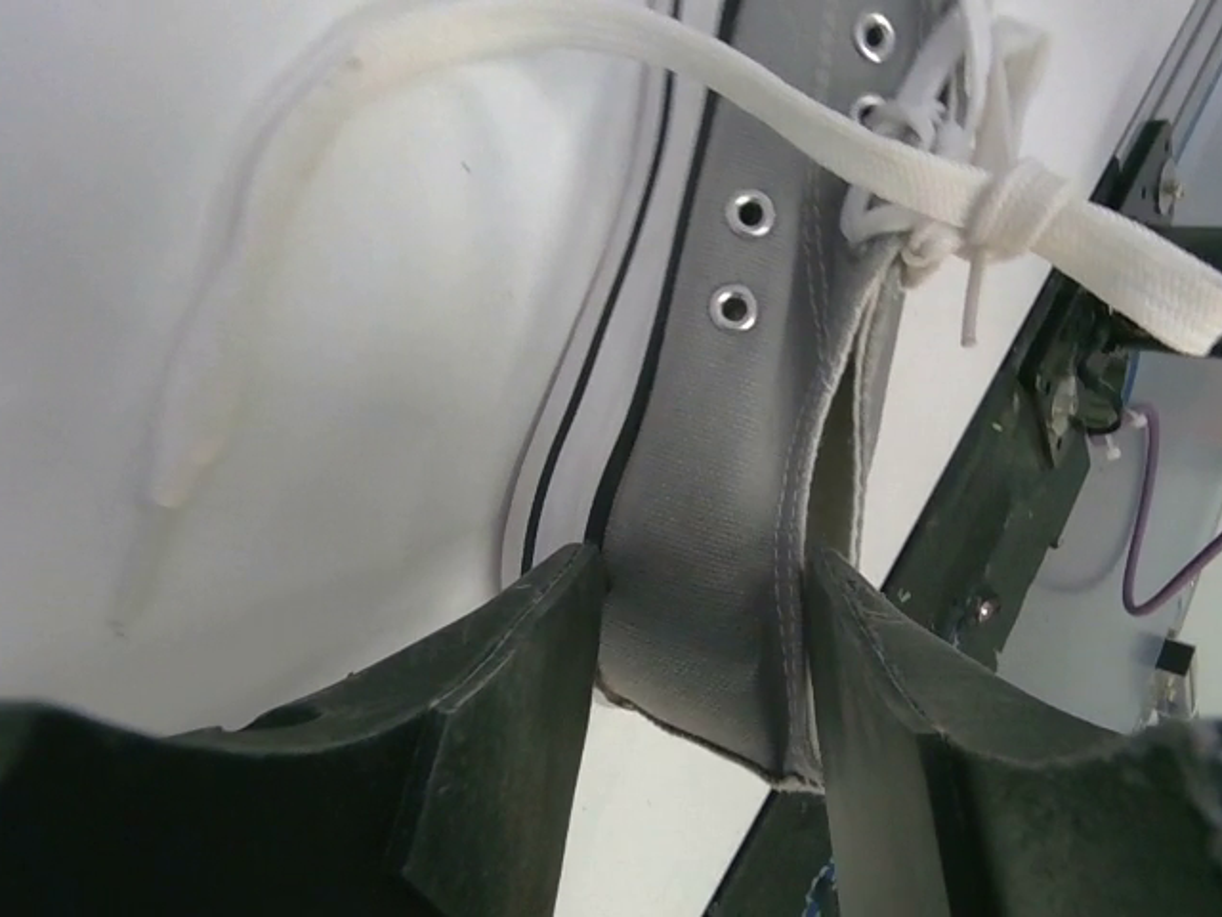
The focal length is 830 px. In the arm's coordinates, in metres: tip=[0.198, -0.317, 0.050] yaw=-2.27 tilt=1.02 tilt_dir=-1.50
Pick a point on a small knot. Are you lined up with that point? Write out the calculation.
Small knot: pixel (1026, 195)
Going straight down, the gripper lands at: (686, 553)
Error right in the image: about 0.031 m
Error up in the image: about 0.063 m
Image right, in the arm's axes = (cos(yaw), sin(yaw)) = (cos(-2.27), sin(-2.27)) = (-0.644, -0.765)
Image up, in the arm's axes = (-sin(yaw), cos(yaw)) = (0.765, -0.644)
Move = error right * image right + error up * image up = 0.031 * (-0.644, -0.765) + 0.063 * (0.765, -0.644) = (0.028, -0.064) m
Goal = tip + move = (0.198, -0.317) + (0.028, -0.064) = (0.226, -0.381) m
Length of the move = sqrt(0.028^2 + (-0.064)^2) = 0.070 m
Lined up (within 0.02 m)? 0.070 >= 0.02, so no
